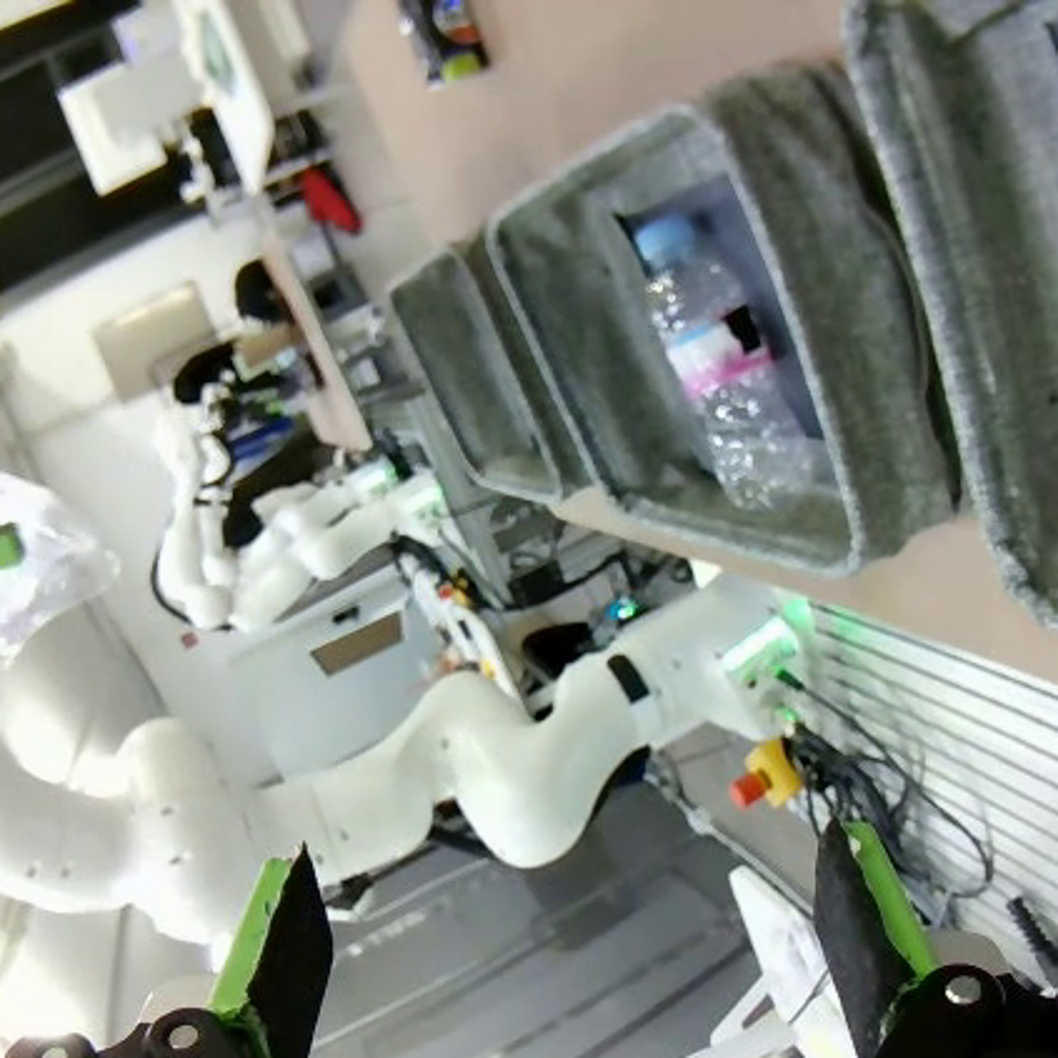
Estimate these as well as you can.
[INFO] grip width for the bottle at x=754, y=443: 4.9 cm.
[INFO] the bottle at x=754, y=443 long side: 17.5 cm.
